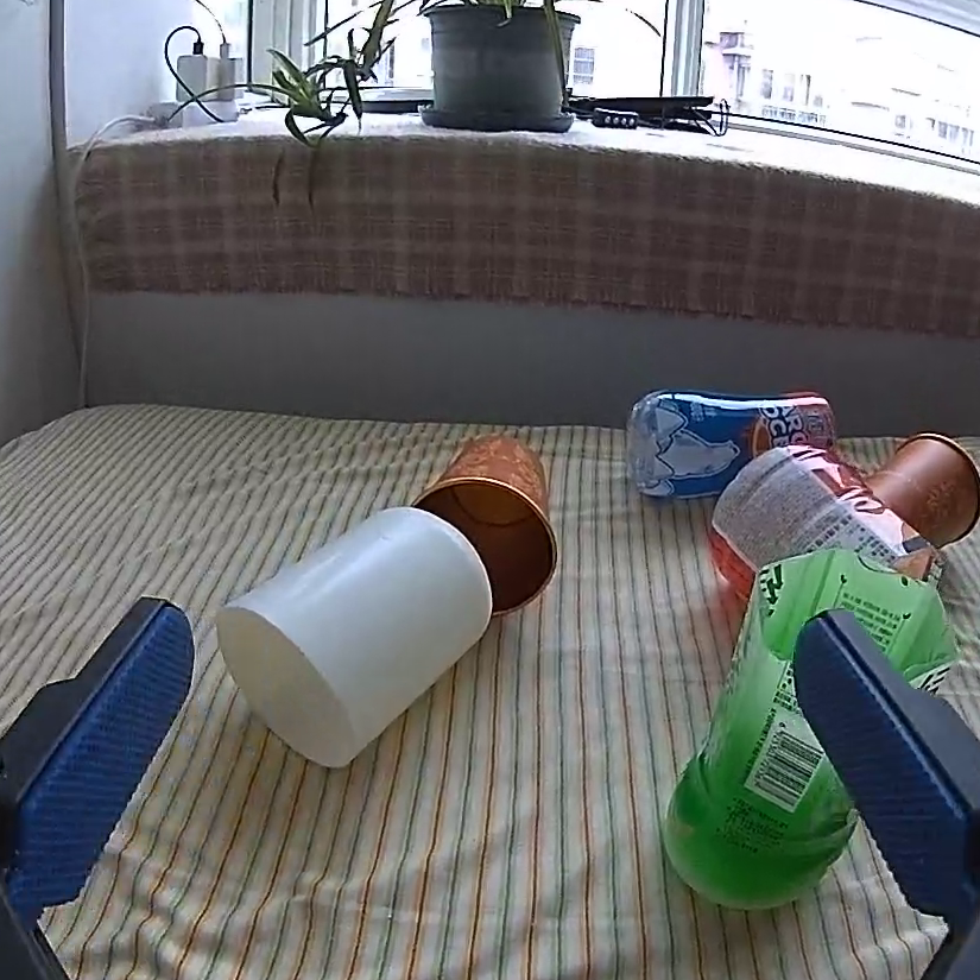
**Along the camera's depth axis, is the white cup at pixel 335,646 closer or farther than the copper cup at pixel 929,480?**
closer

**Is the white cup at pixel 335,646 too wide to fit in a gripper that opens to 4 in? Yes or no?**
no

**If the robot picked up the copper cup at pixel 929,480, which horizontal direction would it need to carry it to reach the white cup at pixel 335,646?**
left

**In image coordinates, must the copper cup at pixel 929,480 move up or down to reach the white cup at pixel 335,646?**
down

